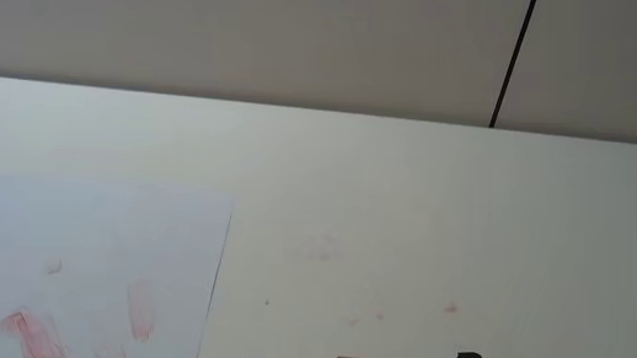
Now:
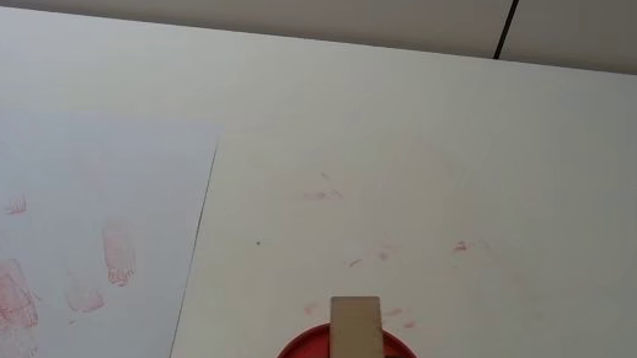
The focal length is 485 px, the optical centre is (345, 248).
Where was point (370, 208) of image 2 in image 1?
[369, 270]
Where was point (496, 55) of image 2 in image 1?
[491, 124]
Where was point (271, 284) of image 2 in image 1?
[276, 341]
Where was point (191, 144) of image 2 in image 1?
[208, 210]
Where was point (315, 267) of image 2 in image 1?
[317, 325]
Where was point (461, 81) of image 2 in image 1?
[456, 150]
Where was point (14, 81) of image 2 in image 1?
[55, 152]
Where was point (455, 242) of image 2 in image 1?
[446, 303]
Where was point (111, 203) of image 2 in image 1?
[136, 265]
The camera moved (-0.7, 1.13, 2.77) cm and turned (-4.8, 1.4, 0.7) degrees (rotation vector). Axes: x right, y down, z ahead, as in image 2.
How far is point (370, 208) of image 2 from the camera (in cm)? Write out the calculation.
In image 1: (369, 270)
Lens distortion: small
Corrected for the turn = (369, 270) rotated by (4.8, -1.4, -0.7) degrees = (357, 229)
Disparity in y = 229 - 208 = 21 px
Pixels from centre = 229 - 248 = -19 px
Depth = (focal length * move down - pixels from centre * move ahead) / disparity = (485 * 1.13 - (-19) * 2.77) / 21 = (548.05 - (-52.63)) / 21 = 600.68 / 21 = 28.6 cm
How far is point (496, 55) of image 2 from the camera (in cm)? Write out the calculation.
In image 1: (491, 124)
Lens distortion: small
Corrected for the turn = (491, 124) rotated by (4.8, -1.4, -0.7) degrees = (480, 79)
Disparity in y = 79 - 55 = 24 px
Pixels from centre = 79 - 248 = -169 px
Depth = (focal length * move down - pixels from centre * move ahead) / disparity = (485 * 1.13 - (-169) * 2.77) / 24 = (548.05 - (-468.13)) / 24 = 1016.18 / 24 = 42.3 cm
